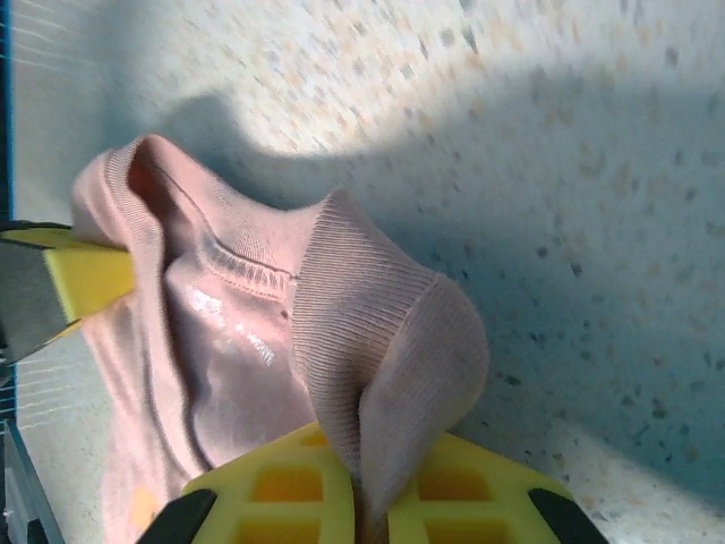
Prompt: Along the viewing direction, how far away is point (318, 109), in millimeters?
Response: 151 millimeters.

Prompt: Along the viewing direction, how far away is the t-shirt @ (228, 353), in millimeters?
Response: 163 millimeters.

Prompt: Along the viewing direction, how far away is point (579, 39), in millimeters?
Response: 94 millimeters.

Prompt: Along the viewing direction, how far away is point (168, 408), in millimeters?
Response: 184 millimeters.

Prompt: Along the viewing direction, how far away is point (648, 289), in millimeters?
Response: 88 millimeters.

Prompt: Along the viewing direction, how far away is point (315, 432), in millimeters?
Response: 82 millimeters.

